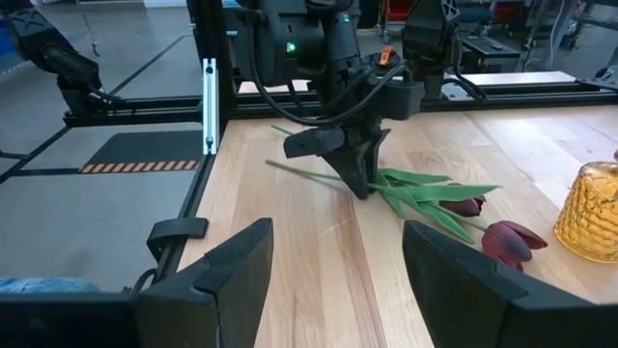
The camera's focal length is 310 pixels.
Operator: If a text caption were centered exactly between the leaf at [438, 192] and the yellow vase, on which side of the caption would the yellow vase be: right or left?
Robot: Right
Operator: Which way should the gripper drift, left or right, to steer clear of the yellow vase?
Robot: Left
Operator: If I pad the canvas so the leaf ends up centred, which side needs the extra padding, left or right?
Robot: Right
